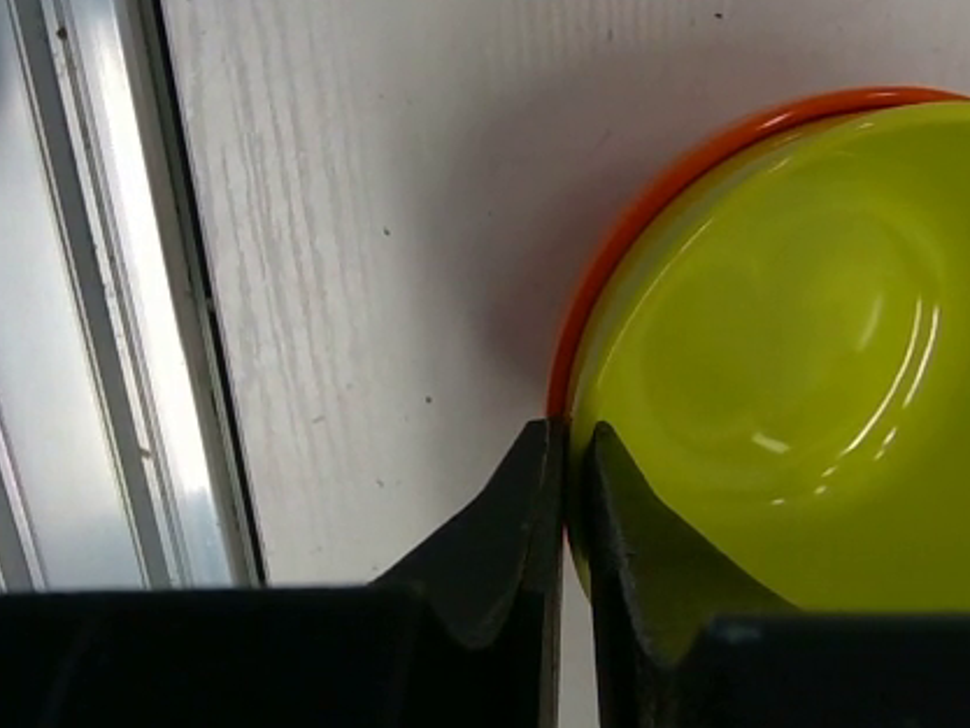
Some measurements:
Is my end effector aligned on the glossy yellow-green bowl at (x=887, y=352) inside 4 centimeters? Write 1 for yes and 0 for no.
0
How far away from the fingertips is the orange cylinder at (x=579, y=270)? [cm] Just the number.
Orange cylinder not visible
